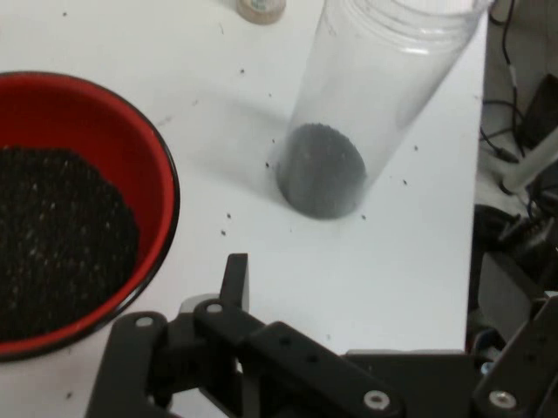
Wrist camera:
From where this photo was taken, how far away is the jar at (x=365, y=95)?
237 millimeters
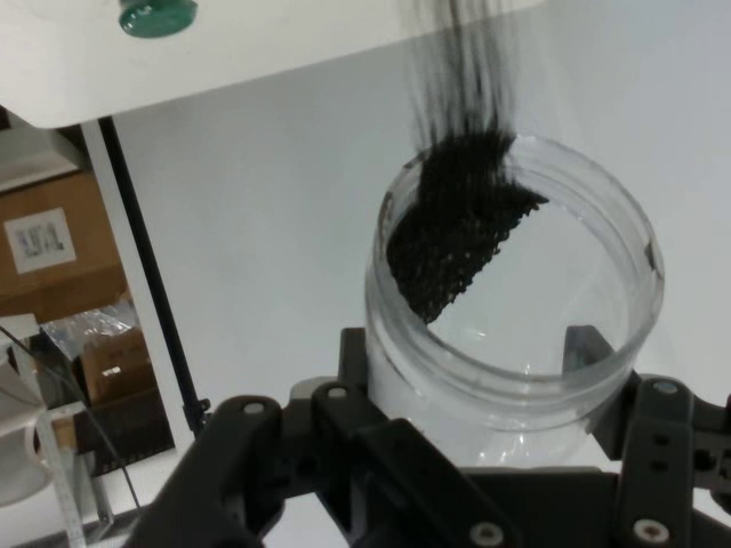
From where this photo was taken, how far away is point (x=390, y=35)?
774 millimeters
